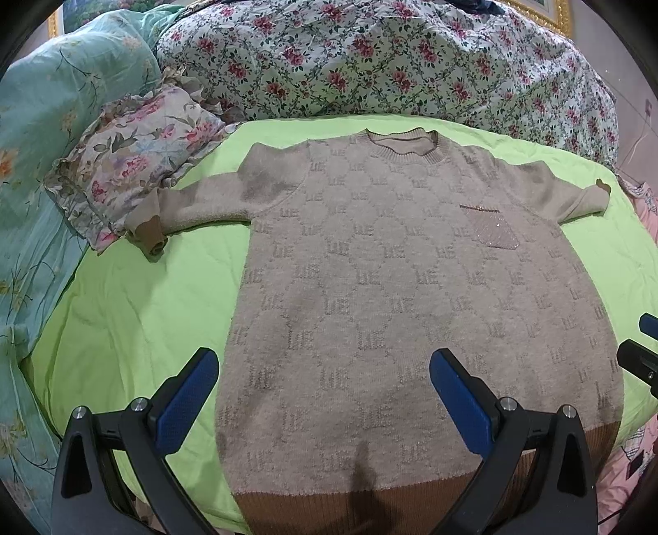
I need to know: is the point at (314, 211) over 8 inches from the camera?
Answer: yep
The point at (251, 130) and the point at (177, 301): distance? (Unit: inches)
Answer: 16 inches
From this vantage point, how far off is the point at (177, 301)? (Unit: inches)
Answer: 11 inches
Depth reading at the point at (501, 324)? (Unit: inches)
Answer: 9 inches
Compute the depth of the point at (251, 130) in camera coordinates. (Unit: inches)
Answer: 19 inches
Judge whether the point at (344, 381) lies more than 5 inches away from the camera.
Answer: yep
